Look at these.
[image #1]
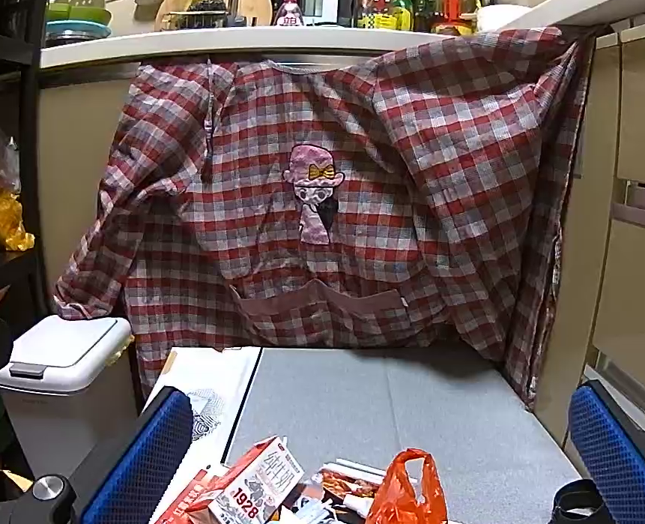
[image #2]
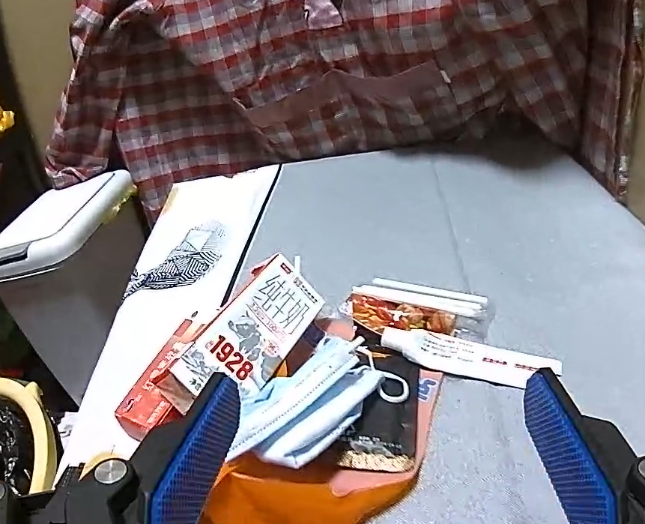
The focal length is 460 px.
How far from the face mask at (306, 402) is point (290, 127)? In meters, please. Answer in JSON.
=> {"estimate_m": 0.448}
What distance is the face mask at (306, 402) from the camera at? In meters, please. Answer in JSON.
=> {"estimate_m": 0.218}
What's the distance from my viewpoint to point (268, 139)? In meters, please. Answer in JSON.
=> {"estimate_m": 0.631}
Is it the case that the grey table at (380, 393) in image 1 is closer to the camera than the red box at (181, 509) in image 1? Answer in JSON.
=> {"estimate": false}
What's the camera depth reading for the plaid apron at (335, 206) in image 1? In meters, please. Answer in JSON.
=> {"estimate_m": 0.679}
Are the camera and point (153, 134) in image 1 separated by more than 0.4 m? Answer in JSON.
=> {"estimate": true}
